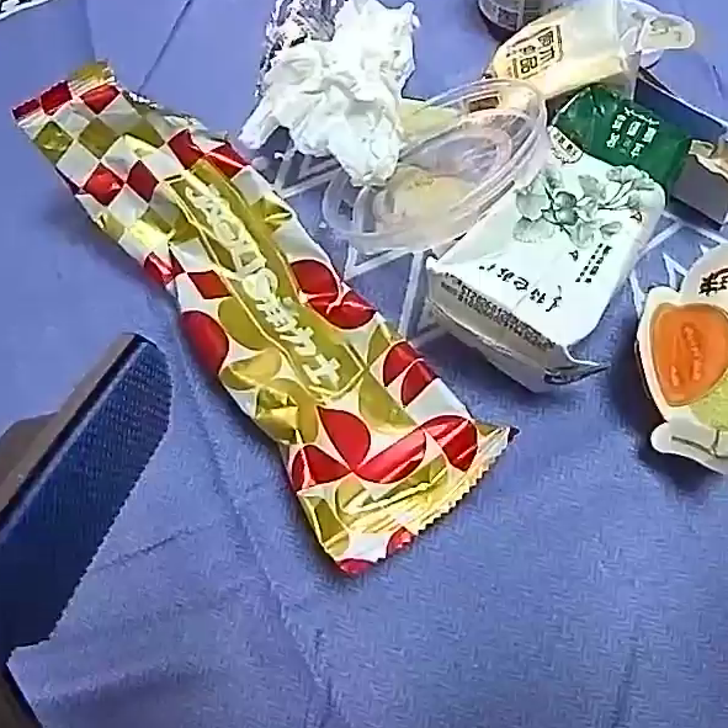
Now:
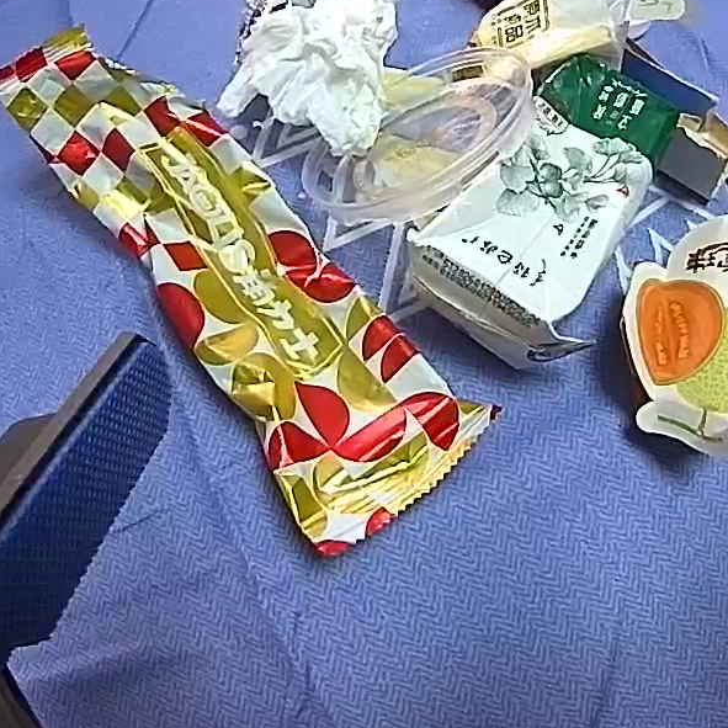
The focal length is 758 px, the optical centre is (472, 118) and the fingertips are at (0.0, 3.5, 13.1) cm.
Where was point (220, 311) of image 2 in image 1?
[243, 338]
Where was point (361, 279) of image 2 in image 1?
[381, 305]
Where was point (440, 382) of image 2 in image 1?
[458, 405]
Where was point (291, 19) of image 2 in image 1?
[310, 52]
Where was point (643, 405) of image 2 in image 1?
[658, 426]
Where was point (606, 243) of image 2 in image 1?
[621, 268]
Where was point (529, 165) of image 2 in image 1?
[544, 194]
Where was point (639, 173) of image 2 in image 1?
[652, 199]
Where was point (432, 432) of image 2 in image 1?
[452, 454]
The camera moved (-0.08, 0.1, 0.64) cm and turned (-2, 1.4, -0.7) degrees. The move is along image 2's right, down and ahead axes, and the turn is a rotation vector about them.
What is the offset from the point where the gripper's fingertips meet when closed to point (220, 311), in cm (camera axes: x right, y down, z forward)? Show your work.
Match in image 1: (243, 338)
Lens distortion: too large to triangulate
Depth ~ 21.9 cm
Right of the camera ~ -7.8 cm
Down from the camera ~ 5.9 cm
From the fingertips = (right, down, depth) - fingertips = (-7.8, 5.9, 21.9) - (0.0, 3.5, 13.1) = (-7.8, 2.4, 8.8) cm
Between the fingers? no
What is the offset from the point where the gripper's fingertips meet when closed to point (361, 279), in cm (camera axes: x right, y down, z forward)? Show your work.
Match in image 1: (381, 305)
Lens distortion: small
Without the rotation = (381, 305) rotated by (2, -1.4, 0.7) degrees = (361, 276)
Parallax in y = 276 - 279 = -3 px, too small to triangulate
Depth ~ 25.0 cm
Right of the camera ~ -3.8 cm
Down from the camera ~ 5.4 cm
From the fingertips = (right, down, depth) - fingertips = (-3.8, 5.4, 25.0) - (0.0, 3.5, 13.1) = (-3.8, 1.9, 11.9) cm
Between the fingers? no
